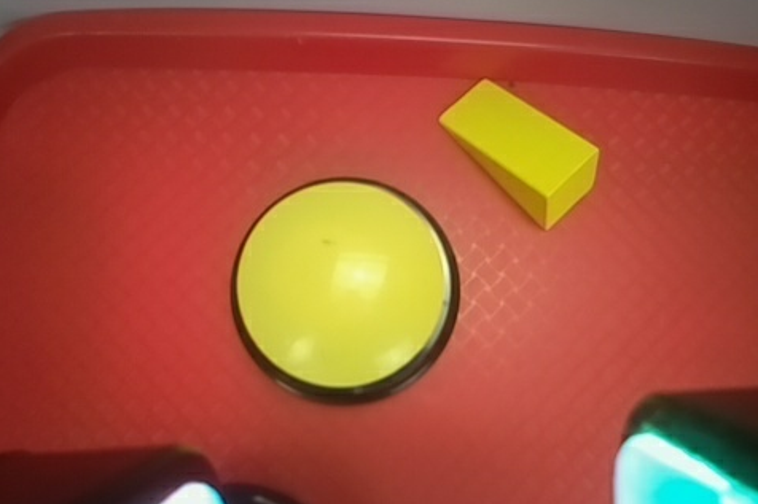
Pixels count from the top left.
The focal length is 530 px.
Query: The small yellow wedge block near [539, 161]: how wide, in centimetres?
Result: Approximately 3.3 cm.
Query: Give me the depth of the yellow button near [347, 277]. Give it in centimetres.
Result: About 17.6 cm.
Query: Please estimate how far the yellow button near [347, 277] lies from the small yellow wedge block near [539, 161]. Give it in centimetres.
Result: Best guess: 8.7 cm.
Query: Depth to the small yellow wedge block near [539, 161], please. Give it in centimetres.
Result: It's 20.2 cm away.
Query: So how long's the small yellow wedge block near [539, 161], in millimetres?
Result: About 65 mm, I think.
